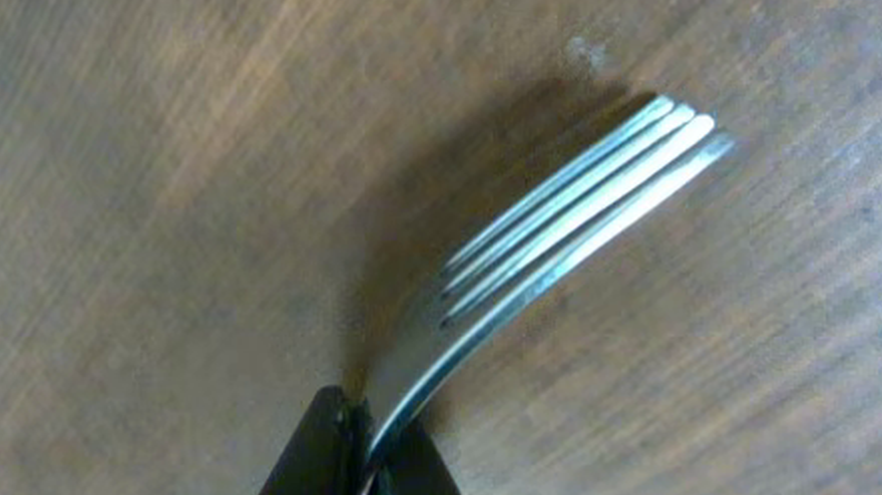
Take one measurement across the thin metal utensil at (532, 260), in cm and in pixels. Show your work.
Actual size: about 5.5 cm
Endpoints: (371, 422), (687, 106)
Apparent size = sqrt((687 - 371)^2 + (422 - 106)^2) = 447 px
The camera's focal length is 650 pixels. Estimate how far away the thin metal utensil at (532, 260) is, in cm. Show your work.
Distance = focal length * actual size / apparent size = 650 * 5.5 / 447 = 8.0 cm
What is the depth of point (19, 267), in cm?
11.4
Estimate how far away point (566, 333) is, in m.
0.09
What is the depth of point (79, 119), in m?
0.10
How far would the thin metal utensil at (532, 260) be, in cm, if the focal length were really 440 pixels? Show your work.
Distance = focal length * actual size / apparent size = 440 * 5.5 / 447 = 5.4 cm
